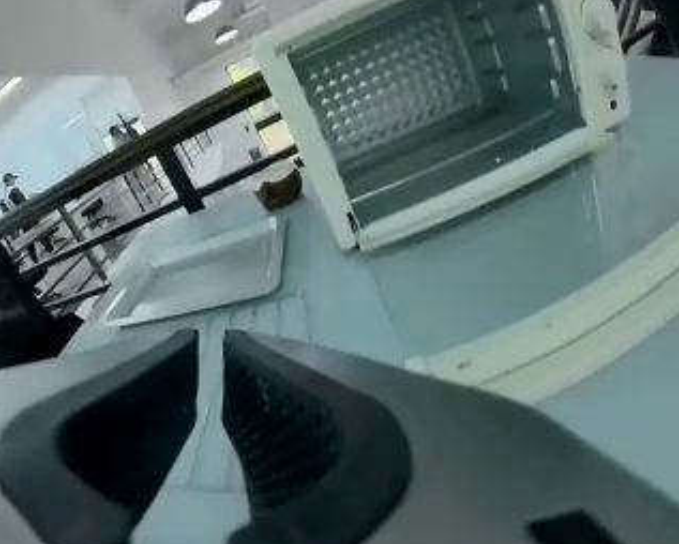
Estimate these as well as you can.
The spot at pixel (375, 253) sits 41.0 centimeters from the camera.
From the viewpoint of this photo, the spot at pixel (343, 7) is 24.3 centimeters away.
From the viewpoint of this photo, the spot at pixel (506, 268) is 31.8 centimeters away.
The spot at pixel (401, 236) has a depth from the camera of 38.3 centimeters.
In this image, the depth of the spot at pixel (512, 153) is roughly 40.2 centimeters.
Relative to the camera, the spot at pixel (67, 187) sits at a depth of 72.7 centimeters.
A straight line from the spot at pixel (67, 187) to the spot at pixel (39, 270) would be 41.7 centimeters long.
